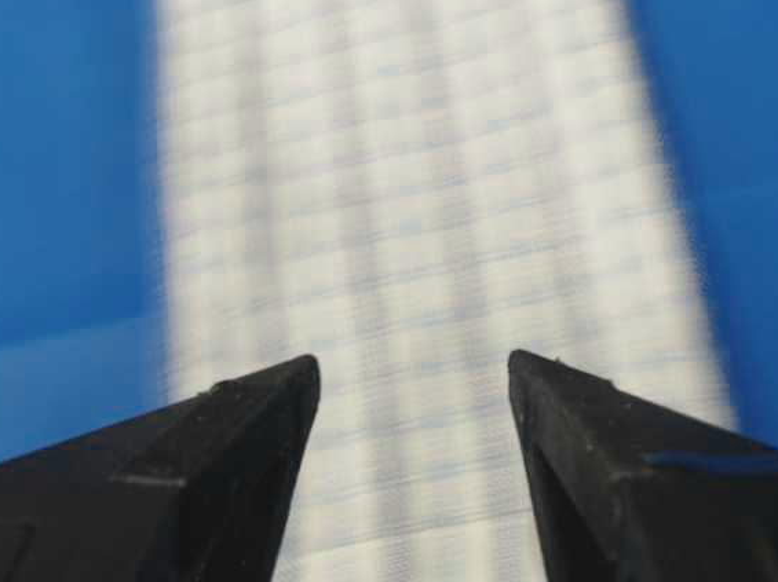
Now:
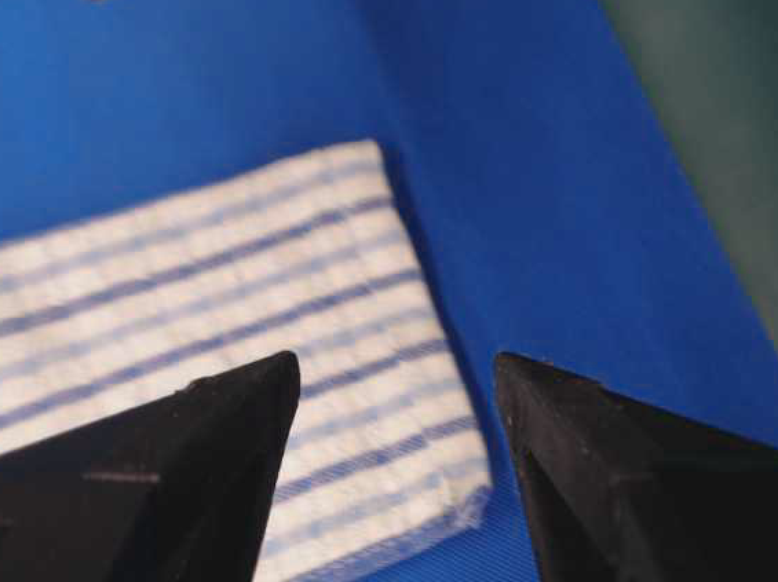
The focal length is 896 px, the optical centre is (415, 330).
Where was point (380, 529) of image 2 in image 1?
out of view
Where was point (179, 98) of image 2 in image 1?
out of view
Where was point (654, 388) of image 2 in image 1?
out of view
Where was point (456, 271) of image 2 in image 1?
out of view
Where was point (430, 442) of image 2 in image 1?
out of view
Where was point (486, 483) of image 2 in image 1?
out of view
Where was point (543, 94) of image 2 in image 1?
out of view
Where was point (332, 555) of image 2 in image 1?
out of view
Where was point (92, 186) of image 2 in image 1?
out of view
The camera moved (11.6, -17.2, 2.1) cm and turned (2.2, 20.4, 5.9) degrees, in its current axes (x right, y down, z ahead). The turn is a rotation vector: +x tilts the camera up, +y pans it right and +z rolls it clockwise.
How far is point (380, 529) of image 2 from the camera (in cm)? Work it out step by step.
Match in image 1: out of view, so can't triangulate
Depth by eye ~ 26.9 cm
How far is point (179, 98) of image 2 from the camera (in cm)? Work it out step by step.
Match in image 1: out of view, so can't triangulate
Depth by eye ~ 31.7 cm
